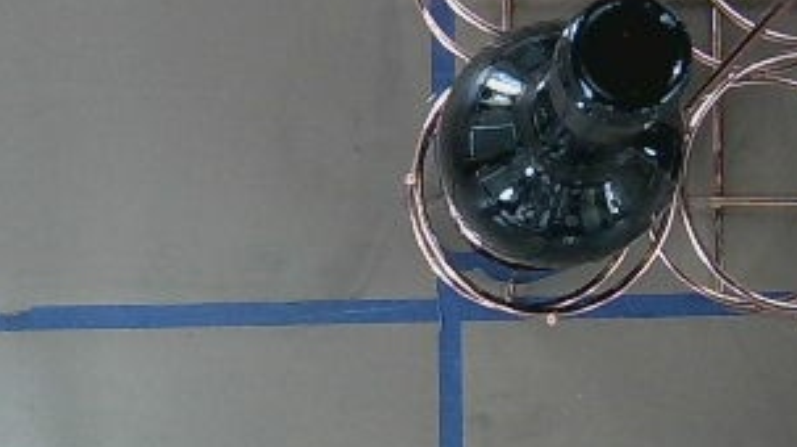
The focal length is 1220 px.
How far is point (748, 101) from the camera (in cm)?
51.0
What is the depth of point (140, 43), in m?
0.502
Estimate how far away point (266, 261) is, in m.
0.506
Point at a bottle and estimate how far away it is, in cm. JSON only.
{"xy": [561, 119], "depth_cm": 28.5}
